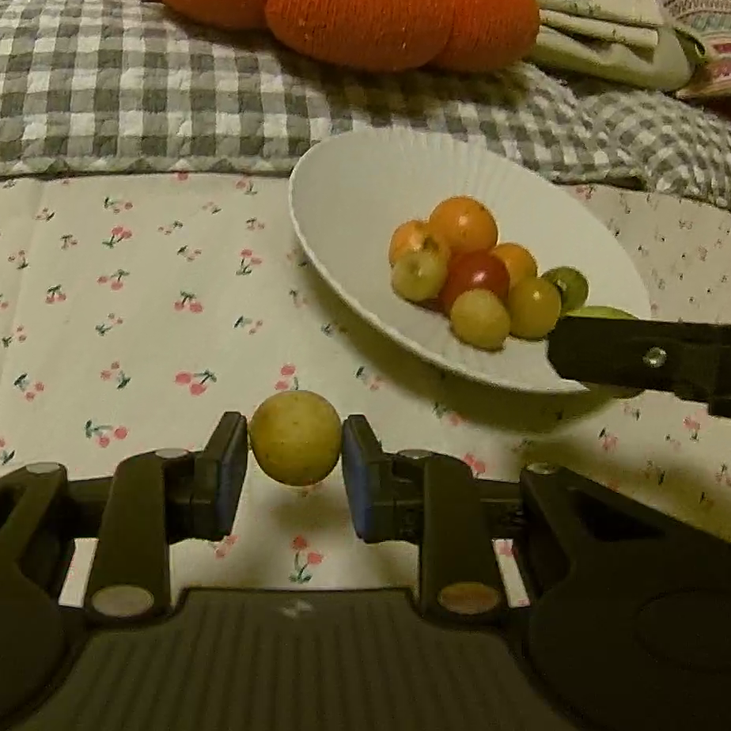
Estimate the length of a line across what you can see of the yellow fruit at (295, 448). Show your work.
Real size ≈ 2.5 cm
Edge pixels: (295, 390), (295, 487)
Size in pixels = 487 − 390 = 97 px
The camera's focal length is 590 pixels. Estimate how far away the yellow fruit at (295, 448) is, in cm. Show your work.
Depth = focal length × real size ÷ size in pixels = 590 × 2.5 ÷ 97 = 15.2 cm
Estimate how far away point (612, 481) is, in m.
0.237
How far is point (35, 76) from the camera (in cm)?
33.3
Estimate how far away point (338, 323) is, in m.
0.284
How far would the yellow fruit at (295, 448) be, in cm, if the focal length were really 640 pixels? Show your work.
Depth = focal length × real size ÷ size in pixels = 640 × 2.5 ÷ 97 = 16.5 cm
